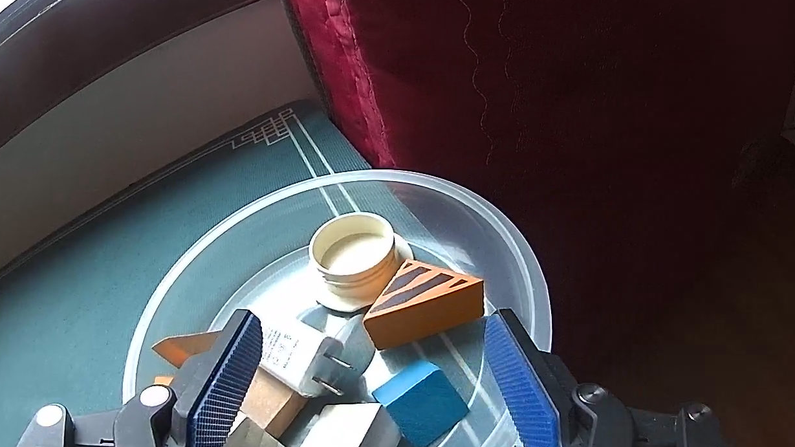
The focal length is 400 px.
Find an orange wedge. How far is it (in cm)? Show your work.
Position in the image: (426, 305)
Endpoints: (365, 316), (479, 278)
Size in pixels = sqrt((479 - 365)^2 + (316 - 278)^2) = 120 px
Real size ≈ 5.6 cm
Distance = focal length * real size / size in pixels = 400 * 5.6 / 120 = 18.7 cm
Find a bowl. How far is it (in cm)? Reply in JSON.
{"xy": [517, 247], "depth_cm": 18.3}
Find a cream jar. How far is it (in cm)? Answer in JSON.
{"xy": [352, 257], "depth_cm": 23.2}
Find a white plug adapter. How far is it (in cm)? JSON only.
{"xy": [297, 357], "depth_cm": 16.9}
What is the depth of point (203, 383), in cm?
7.8
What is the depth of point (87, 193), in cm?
43.9
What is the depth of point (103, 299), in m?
0.291
